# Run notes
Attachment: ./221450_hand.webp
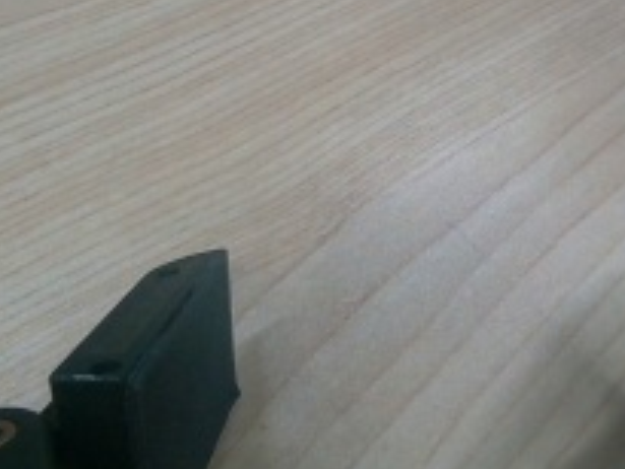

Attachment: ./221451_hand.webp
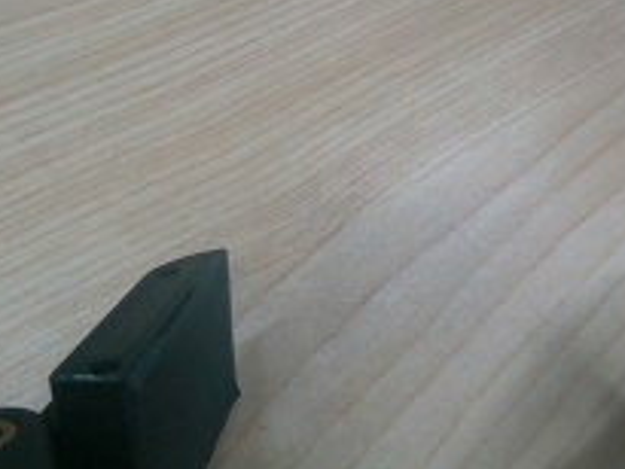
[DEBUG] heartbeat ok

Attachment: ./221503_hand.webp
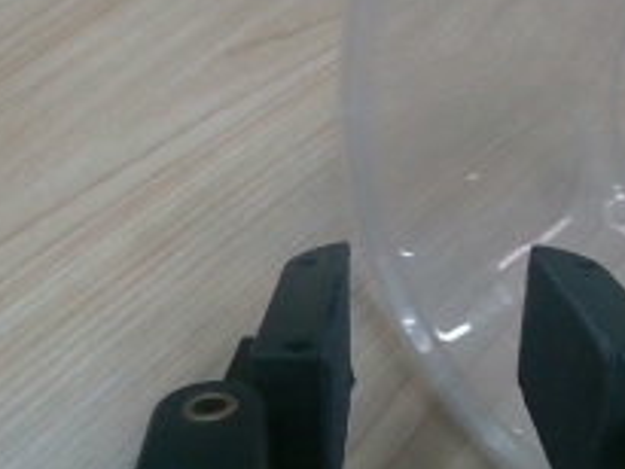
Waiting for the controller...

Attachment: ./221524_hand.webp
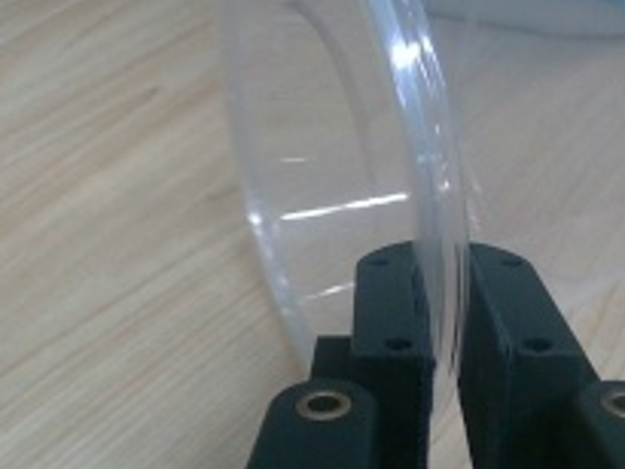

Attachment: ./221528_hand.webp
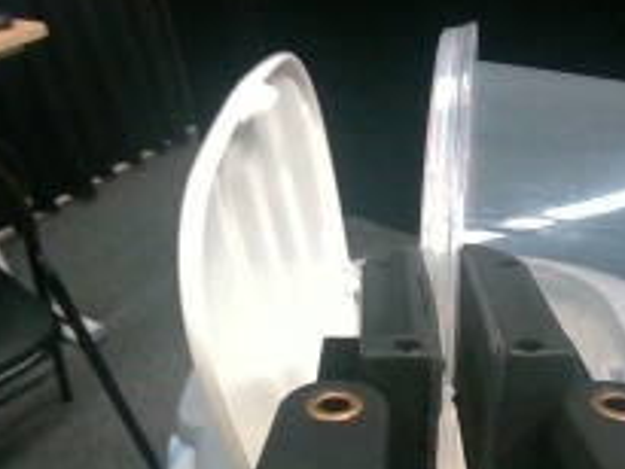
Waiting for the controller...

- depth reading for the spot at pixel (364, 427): 6.7 cm
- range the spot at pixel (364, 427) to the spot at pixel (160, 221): 220.4 cm
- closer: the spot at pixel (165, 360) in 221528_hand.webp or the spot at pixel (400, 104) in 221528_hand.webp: the spot at pixel (400, 104) in 221528_hand.webp
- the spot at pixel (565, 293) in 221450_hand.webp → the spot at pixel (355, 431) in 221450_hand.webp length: 4.5 cm
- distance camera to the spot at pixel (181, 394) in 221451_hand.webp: 7.5 cm
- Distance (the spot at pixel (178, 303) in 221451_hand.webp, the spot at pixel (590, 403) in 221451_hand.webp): 7.0 cm
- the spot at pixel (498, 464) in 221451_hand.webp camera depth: 10.0 cm
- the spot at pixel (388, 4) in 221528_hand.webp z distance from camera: 121.0 cm
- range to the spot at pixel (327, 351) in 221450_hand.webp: 11.1 cm
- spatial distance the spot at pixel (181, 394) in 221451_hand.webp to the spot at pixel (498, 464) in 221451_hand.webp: 5.4 cm
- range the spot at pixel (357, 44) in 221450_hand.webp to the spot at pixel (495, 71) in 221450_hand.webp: 3.1 cm
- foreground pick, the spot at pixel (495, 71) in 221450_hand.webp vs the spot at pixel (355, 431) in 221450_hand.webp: the spot at pixel (355, 431) in 221450_hand.webp
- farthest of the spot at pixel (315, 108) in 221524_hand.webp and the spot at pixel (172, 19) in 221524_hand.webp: the spot at pixel (172, 19) in 221524_hand.webp
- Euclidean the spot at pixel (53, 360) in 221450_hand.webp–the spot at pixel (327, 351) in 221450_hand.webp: 4.5 cm
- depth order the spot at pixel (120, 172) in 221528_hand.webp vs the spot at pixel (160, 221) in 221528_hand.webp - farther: the spot at pixel (120, 172) in 221528_hand.webp
